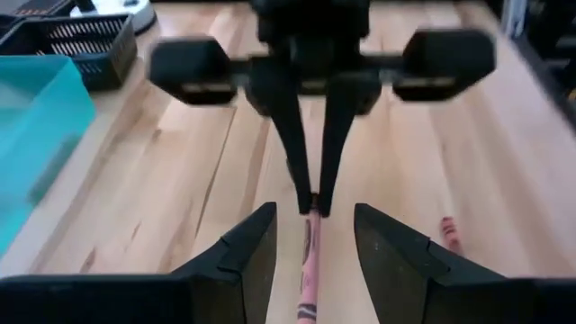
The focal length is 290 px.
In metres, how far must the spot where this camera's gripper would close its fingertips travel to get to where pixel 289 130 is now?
0.069

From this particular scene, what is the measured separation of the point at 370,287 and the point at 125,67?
0.424m

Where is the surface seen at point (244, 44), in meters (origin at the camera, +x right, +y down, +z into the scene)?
(-0.069, -0.180, 0.436)

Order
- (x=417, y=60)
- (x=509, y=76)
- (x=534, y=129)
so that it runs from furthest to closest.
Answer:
(x=509, y=76)
(x=534, y=129)
(x=417, y=60)

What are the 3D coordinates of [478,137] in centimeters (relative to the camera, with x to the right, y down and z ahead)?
(19.6, -2.9, 30.2)

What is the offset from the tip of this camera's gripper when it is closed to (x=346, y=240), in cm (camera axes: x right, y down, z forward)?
(3.5, 4.3, 13.0)

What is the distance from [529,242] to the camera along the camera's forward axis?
231 mm

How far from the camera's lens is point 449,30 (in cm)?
14.8

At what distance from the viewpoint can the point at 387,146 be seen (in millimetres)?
300

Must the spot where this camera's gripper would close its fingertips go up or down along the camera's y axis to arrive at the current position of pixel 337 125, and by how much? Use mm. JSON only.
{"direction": "up", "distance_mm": 41}

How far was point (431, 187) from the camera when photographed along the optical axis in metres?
0.267

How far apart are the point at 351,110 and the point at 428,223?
14.4cm

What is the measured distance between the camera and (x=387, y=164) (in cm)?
28.6

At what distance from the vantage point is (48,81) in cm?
33.8

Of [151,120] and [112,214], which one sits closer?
[112,214]

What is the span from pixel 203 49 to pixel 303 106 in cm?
19.5

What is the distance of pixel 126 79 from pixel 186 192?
0.223 meters

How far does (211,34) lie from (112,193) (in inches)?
11.65

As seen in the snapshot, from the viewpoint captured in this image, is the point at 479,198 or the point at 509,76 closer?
the point at 479,198

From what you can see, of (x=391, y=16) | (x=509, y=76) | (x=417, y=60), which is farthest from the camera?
(x=391, y=16)

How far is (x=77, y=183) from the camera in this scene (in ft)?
0.953

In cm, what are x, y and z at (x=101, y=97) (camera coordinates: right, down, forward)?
(-24.5, -8.7, 37.3)

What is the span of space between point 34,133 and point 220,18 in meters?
0.332

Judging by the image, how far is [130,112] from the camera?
0.352 metres

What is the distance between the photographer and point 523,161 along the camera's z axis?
11.03 inches

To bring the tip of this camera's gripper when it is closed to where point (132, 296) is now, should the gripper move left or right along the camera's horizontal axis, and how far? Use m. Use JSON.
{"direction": "left", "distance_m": 0.029}

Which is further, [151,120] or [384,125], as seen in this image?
[151,120]
